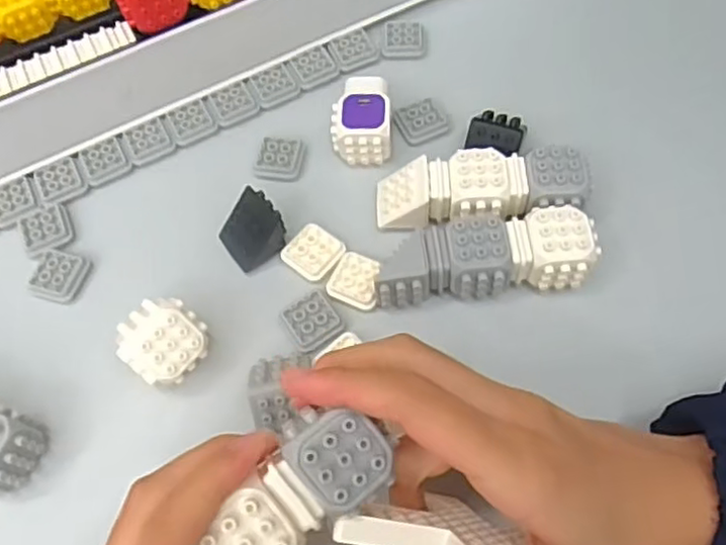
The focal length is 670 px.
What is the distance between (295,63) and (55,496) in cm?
27.8

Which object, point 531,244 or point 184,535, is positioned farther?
point 531,244

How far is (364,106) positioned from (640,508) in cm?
24.3

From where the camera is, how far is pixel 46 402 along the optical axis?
337mm

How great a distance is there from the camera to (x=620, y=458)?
235 mm

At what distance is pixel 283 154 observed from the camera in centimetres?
38.8

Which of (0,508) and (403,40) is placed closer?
(0,508)

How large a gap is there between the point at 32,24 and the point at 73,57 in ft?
0.232

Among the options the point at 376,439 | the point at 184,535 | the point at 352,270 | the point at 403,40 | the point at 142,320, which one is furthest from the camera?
the point at 403,40

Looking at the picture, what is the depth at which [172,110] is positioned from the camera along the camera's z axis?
1.339ft

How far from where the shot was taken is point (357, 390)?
217 millimetres

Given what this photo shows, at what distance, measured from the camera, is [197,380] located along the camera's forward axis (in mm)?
338

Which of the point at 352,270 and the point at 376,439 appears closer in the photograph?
the point at 376,439

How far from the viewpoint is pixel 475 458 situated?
0.212 m

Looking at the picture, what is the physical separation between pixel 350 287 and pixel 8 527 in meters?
0.195

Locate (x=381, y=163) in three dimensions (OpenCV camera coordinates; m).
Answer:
(0.011, -0.064, 0.386)

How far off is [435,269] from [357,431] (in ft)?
0.398

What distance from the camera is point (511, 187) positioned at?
34.1 centimetres

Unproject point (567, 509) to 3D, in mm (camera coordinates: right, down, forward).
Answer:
(65, 75, 213)

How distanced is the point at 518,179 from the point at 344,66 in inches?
5.76

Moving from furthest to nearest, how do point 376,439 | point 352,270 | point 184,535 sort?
point 352,270
point 376,439
point 184,535

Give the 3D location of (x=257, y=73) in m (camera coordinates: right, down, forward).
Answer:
(-0.066, -0.126, 0.418)

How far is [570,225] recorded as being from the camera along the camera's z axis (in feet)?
1.062
